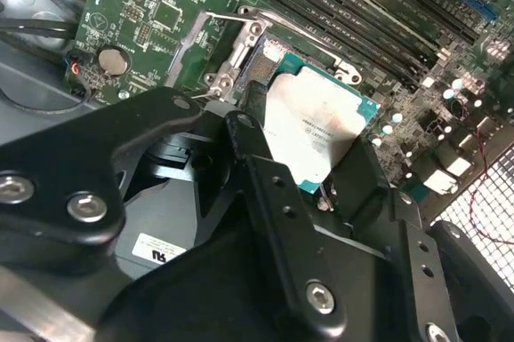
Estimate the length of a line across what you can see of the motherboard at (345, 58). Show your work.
Physical size ≈ 31.7 cm
Opposite edges: (72, 58), (507, 58)
Size in pixels = 507 − 72 = 435 px
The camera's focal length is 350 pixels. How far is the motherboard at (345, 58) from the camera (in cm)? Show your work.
Distance from the camera = focal length × physical size ÷ size in pixels = 350 × 31.7 ÷ 435 = 25.5 cm
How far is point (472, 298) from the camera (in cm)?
9.7
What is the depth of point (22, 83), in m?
0.253
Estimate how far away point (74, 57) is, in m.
0.244
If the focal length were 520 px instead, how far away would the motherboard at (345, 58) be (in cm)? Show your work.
Distance from the camera = focal length × physical size ÷ size in pixels = 520 × 31.7 ÷ 435 = 37.9 cm
